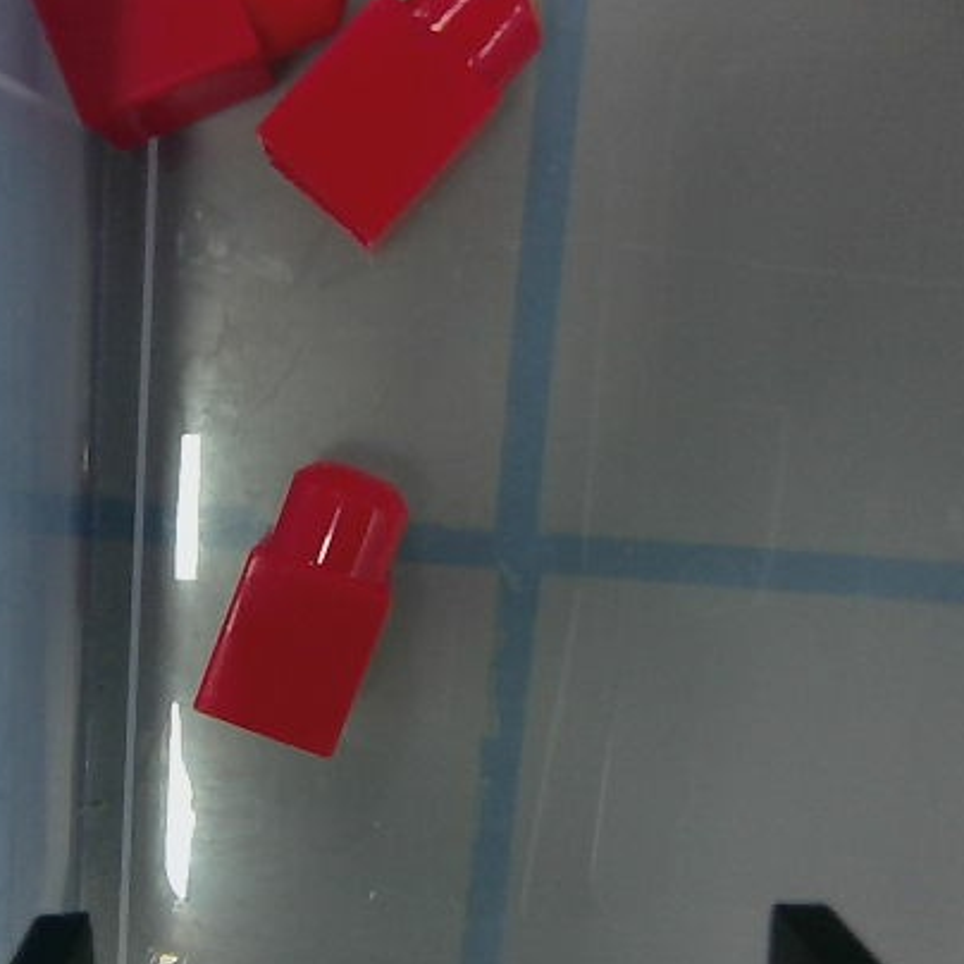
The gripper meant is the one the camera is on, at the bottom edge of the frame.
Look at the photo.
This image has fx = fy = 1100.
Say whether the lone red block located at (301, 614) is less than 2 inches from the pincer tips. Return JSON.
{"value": false}
